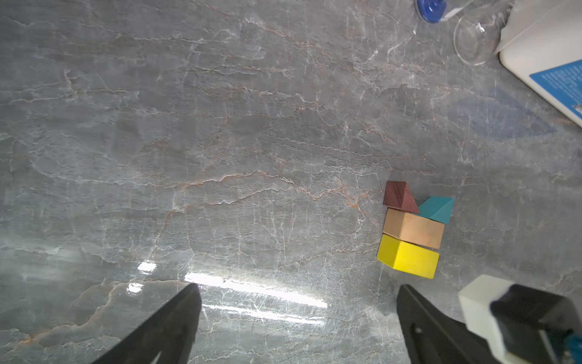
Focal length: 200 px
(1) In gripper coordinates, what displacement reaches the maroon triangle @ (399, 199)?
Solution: right 11.3 cm, down 3.0 cm and forward 12.9 cm
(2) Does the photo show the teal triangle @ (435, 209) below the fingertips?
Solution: no
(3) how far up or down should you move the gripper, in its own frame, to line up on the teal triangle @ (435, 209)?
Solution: down 4.9 cm
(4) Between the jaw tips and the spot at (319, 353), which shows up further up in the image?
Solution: the jaw tips
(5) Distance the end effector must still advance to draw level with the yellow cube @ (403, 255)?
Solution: about 10.0 cm
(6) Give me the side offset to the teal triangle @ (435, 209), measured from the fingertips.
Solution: right 16.5 cm
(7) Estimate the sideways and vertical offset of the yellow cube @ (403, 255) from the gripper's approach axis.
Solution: right 11.6 cm and down 7.9 cm
